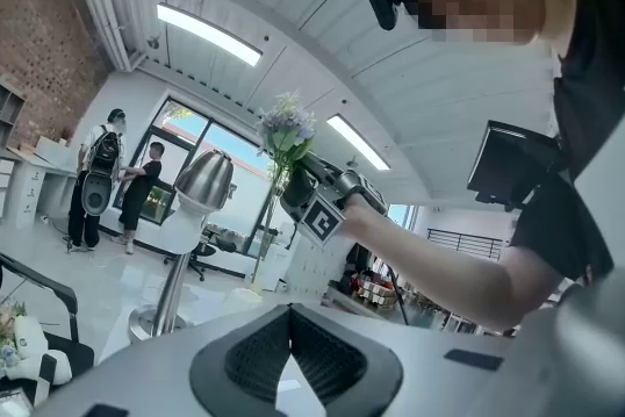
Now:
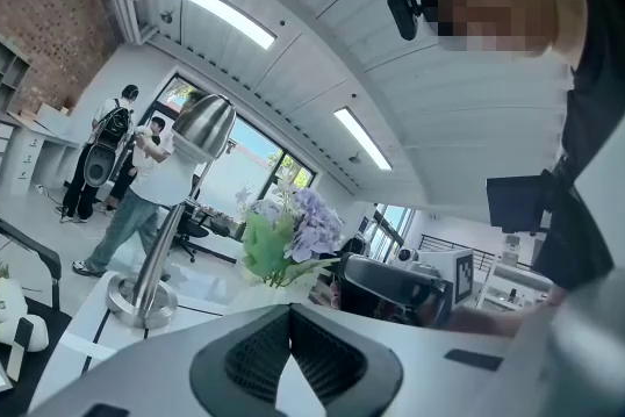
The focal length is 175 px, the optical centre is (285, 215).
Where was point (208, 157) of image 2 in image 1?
[212, 209]
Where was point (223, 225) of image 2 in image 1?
[229, 241]
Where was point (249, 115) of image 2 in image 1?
[243, 131]
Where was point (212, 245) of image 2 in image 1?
[220, 262]
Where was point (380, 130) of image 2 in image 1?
[374, 132]
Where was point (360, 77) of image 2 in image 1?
[348, 83]
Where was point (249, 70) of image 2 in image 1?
[239, 87]
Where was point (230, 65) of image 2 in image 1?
[220, 84]
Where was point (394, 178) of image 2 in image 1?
[393, 177]
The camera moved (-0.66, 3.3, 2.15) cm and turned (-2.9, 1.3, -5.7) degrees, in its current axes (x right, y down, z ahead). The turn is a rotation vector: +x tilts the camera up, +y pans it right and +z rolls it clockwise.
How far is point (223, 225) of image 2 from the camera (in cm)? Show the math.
Same point in image 1: (229, 241)
Lens distortion: small
Corrected for the turn = (229, 241) rotated by (2.9, -1.3, 5.7) degrees = (223, 226)
Parallax in y = 226 − 225 = 1 px, too small to triangulate
Depth ≈ 322.3 cm
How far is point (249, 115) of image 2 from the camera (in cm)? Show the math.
Same point in image 1: (243, 131)
Lens distortion: too large to triangulate
Depth ≈ 289.2 cm
